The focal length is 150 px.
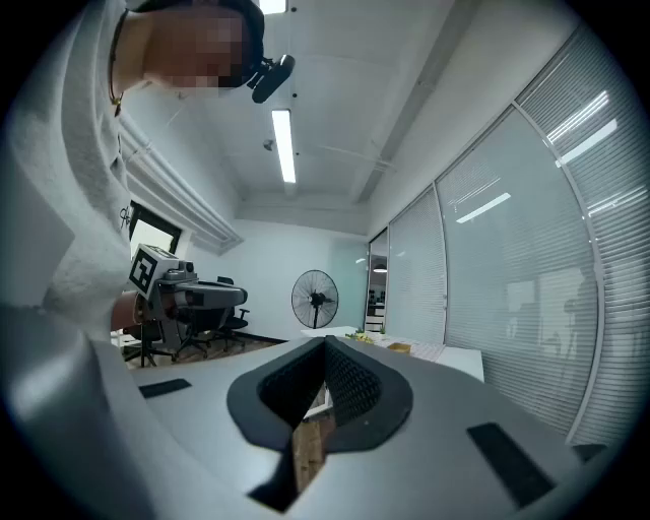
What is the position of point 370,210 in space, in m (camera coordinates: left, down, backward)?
(-1.019, -1.158, -3.398)

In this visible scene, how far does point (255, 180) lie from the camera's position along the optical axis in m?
2.98

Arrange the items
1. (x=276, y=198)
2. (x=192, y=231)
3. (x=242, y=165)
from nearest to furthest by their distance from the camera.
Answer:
(x=192, y=231)
(x=242, y=165)
(x=276, y=198)

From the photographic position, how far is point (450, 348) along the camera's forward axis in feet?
2.62

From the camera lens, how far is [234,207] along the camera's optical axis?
312.3 centimetres

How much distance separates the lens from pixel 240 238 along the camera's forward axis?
3.00m

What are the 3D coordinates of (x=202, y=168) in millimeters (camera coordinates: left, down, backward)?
(2016, -1511, -1875)

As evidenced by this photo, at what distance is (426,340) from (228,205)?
400.0 cm

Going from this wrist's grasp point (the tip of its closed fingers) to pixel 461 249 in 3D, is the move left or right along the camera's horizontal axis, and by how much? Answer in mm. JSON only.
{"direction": "right", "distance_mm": 1117}

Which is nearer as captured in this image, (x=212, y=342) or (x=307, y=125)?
(x=307, y=125)

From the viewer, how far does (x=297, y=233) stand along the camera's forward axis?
3.25 metres

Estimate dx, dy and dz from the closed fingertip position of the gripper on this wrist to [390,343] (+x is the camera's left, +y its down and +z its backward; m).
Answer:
(-0.475, 0.555, -0.888)

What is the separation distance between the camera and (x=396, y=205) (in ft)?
7.22

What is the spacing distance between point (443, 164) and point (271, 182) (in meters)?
3.15

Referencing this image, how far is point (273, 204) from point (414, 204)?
9.639 feet

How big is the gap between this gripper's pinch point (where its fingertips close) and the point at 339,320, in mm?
3052

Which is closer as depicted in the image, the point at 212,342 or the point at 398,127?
the point at 398,127

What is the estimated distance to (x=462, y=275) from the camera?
97.9 cm

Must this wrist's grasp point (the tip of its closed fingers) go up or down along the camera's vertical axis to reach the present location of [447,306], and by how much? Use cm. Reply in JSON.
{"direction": "down", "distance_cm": 33.6}

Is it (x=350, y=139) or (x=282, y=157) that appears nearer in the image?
(x=282, y=157)

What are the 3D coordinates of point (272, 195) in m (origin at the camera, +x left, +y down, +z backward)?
(1.294, -1.575, -3.440)

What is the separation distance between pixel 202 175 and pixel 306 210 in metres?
2.18

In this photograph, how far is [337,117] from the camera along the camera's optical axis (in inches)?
67.57

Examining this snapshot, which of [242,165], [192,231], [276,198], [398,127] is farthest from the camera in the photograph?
[276,198]

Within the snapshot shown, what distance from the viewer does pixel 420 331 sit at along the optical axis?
1339 mm

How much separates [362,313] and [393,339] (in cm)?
194.3

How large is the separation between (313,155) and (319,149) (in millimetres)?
178
